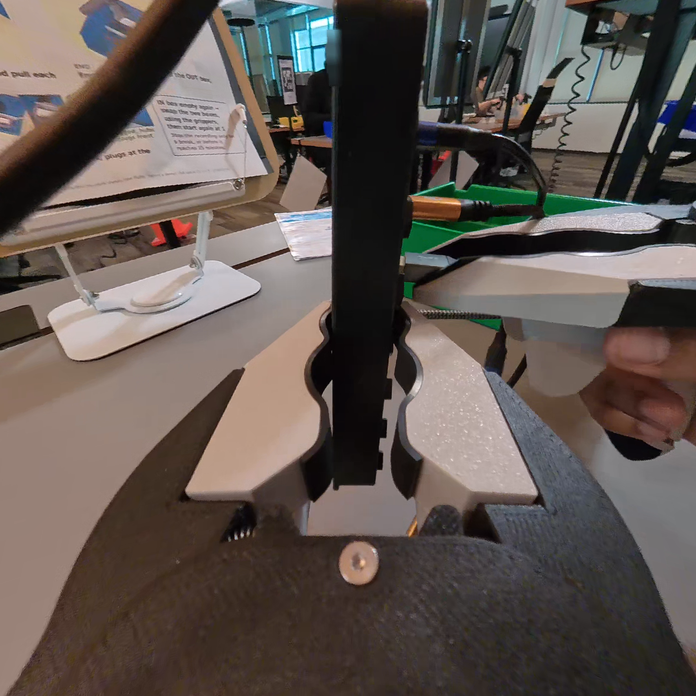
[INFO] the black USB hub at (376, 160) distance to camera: 7.9 centimeters
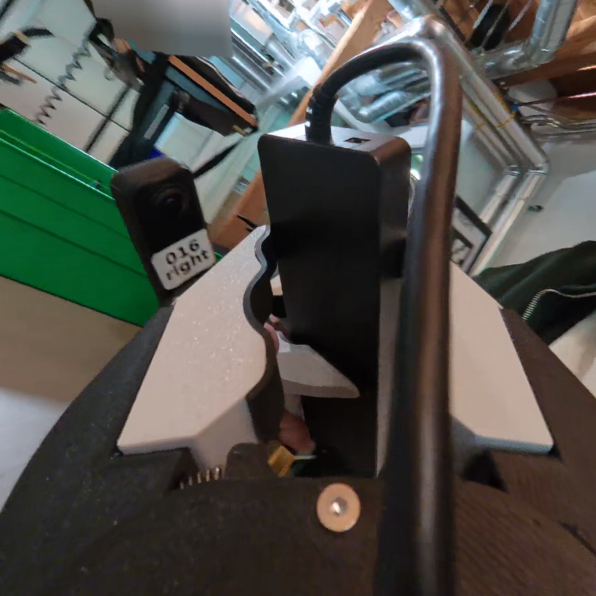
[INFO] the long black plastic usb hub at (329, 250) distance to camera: 12.0 centimeters
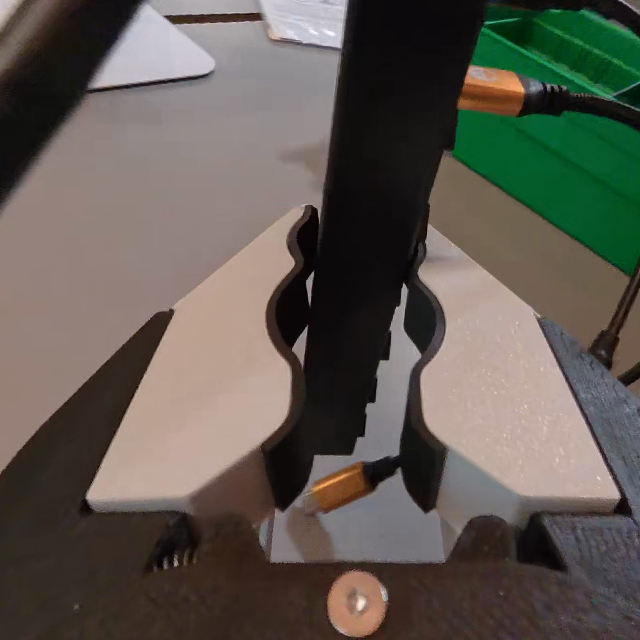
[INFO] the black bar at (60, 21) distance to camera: 4.6 centimeters
